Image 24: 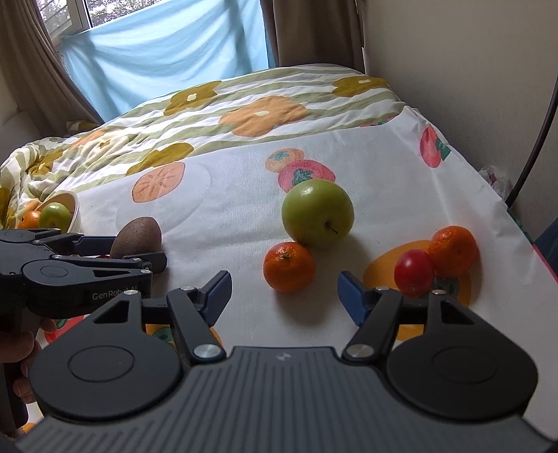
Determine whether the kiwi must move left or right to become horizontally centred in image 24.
right
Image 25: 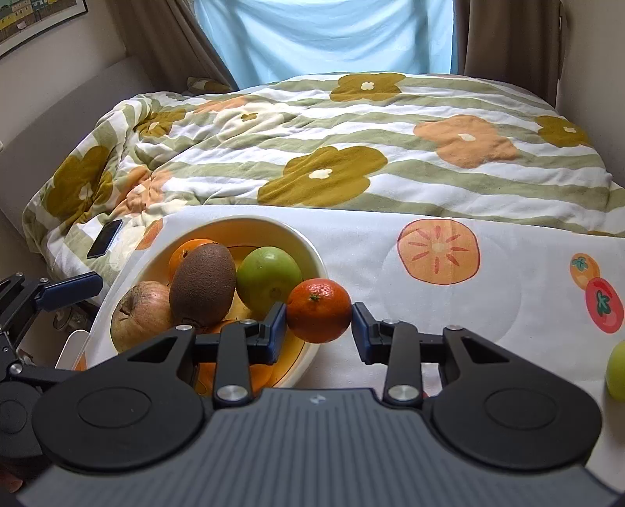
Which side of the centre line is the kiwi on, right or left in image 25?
left
